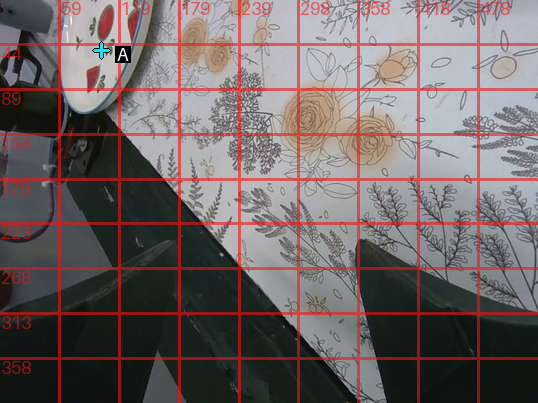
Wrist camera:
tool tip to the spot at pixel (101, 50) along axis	29 cm
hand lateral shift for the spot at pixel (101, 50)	19 cm to the left
